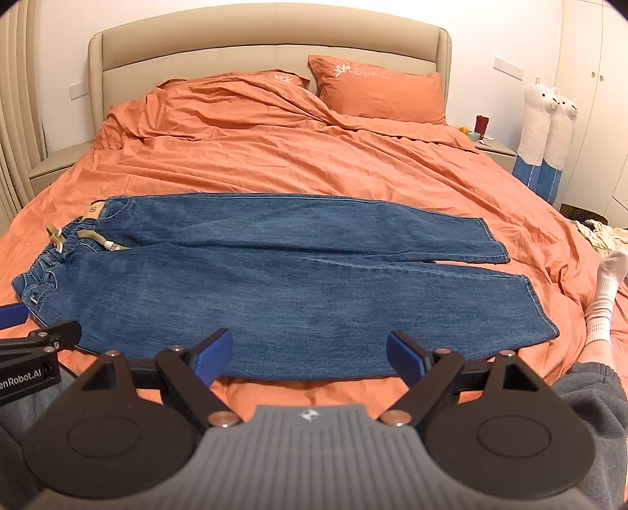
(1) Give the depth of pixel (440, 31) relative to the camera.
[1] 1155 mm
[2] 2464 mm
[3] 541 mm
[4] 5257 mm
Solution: 1
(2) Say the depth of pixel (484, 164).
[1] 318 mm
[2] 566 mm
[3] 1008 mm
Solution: 3
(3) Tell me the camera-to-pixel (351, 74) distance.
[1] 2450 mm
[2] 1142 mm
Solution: 2
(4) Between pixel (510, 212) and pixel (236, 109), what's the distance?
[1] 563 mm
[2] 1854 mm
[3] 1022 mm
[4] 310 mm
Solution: 3
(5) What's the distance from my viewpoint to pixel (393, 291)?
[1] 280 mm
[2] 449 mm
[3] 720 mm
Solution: 2
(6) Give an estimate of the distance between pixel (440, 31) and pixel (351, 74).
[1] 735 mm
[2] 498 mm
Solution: 1
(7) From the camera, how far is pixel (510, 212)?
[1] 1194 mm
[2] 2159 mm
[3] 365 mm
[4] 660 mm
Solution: 4
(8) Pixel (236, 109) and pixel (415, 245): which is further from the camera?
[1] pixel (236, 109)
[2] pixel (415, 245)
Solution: 1
